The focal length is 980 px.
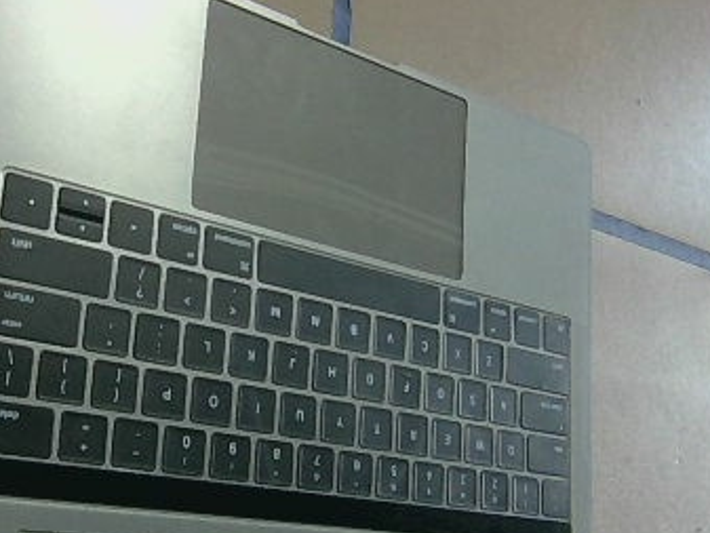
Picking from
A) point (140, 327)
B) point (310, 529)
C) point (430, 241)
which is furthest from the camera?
point (430, 241)

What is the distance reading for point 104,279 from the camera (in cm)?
32.6

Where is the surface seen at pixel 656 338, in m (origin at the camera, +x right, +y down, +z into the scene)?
(0.155, 0.038, 0.531)

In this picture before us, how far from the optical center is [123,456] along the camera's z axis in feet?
1.044

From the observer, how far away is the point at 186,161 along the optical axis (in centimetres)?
35.8

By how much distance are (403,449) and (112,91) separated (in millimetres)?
179

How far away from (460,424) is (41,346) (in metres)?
0.189

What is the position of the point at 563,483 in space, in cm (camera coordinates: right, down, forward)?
(9.4, 9.8, 45.2)

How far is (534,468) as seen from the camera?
0.442 meters

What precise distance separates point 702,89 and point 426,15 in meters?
0.216

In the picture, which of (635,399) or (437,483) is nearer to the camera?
(437,483)

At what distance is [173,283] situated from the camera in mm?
344

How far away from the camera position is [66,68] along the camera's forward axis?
0.334 meters

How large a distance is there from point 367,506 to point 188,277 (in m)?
0.115

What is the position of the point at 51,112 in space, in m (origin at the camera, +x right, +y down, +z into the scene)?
(-0.102, -0.052, 0.327)

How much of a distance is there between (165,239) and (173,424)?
0.066 m

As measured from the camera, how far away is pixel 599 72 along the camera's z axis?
1.780ft

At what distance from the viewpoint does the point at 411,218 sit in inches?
16.76

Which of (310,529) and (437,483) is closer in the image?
(310,529)

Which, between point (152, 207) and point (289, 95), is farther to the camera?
point (289, 95)

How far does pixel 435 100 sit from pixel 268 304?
136mm

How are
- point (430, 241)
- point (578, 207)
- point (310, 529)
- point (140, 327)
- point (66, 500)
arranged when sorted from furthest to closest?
point (578, 207), point (430, 241), point (310, 529), point (140, 327), point (66, 500)

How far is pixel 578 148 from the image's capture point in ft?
1.664
